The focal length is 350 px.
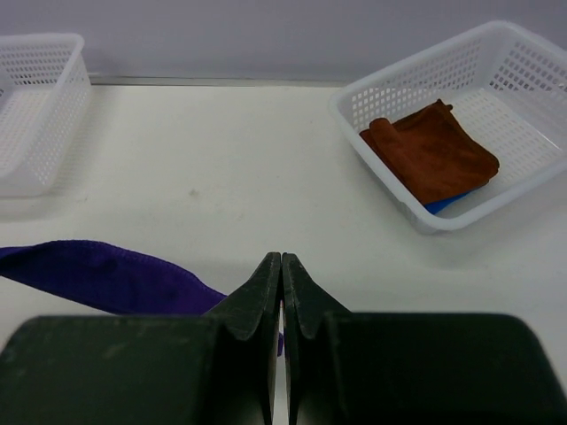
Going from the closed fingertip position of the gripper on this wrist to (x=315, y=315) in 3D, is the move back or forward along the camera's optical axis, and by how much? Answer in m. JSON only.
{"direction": "back", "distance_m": 0.070}

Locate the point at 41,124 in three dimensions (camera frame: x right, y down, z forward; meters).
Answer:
(-0.394, -0.143, 0.565)

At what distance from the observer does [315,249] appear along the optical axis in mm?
500

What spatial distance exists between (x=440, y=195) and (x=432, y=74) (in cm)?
23.2

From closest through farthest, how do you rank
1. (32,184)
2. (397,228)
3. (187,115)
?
1. (397,228)
2. (32,184)
3. (187,115)

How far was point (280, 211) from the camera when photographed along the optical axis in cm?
53.8

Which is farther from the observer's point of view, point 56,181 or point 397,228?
point 56,181

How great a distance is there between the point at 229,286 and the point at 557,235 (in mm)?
456

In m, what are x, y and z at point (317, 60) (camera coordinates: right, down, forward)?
(0.069, -0.292, 0.672)

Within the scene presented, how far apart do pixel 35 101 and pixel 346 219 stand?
28.21 inches

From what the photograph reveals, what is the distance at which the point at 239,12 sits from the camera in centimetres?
61.4

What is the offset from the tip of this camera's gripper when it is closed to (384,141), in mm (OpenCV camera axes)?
(145, -116, 335)

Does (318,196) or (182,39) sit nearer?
(318,196)

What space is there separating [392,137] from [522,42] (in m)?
0.28

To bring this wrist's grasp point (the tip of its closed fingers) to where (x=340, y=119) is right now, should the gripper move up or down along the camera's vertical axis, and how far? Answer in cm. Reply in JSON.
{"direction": "up", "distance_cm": 14.7}

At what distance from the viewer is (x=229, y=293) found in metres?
0.48

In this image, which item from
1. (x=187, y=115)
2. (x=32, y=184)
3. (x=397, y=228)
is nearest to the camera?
(x=397, y=228)

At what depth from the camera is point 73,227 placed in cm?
56.6

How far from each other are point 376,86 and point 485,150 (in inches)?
7.10

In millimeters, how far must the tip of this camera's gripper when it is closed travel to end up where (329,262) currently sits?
350

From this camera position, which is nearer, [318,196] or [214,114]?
[318,196]

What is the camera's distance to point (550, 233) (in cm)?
47.5

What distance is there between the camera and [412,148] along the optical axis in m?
0.50

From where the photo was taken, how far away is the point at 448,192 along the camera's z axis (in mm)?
454

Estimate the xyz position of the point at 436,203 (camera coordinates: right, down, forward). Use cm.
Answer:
(20.2, -1.1, 45.3)

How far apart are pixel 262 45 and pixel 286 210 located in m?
0.34

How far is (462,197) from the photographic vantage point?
50.9 centimetres
